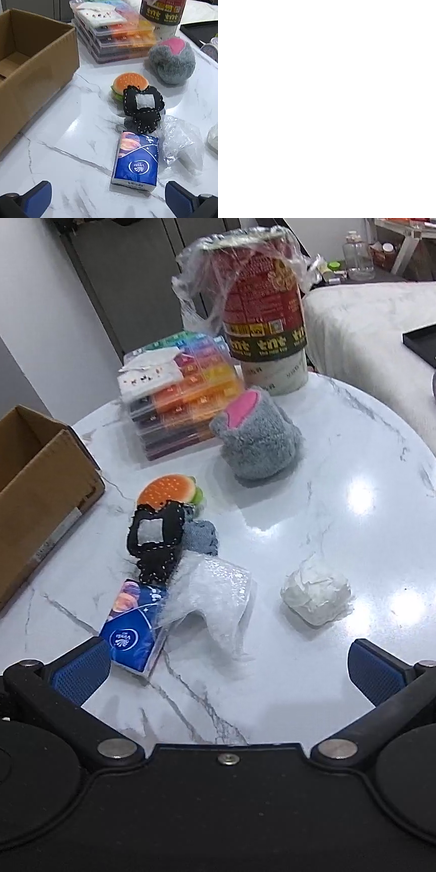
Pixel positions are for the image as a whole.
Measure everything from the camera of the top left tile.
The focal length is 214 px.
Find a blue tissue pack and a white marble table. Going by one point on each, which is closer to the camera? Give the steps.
Blue tissue pack: at (136, 161), depth ≈ 25.5 cm
White marble table: at (82, 142), depth ≈ 29.1 cm
Compare the depths: 25.5 < 29.1
Closer: blue tissue pack
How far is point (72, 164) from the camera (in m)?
0.271
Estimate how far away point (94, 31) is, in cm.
35.6
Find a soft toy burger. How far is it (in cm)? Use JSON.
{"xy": [127, 85], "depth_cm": 31.9}
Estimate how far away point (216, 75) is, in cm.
42.0
